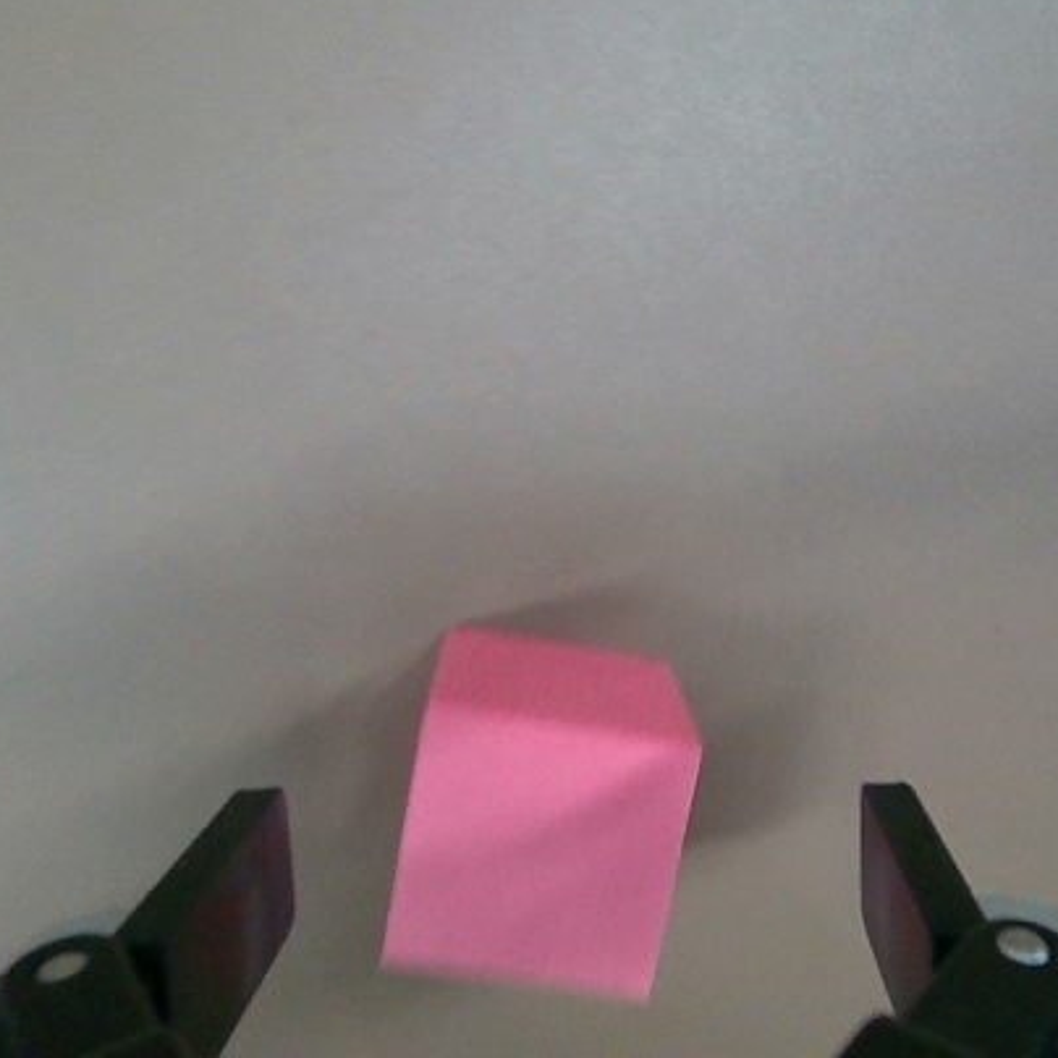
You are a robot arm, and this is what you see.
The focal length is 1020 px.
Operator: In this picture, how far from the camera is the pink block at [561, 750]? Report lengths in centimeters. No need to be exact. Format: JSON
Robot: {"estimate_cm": 22}
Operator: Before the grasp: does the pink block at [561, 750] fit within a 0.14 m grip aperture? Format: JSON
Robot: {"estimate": true}
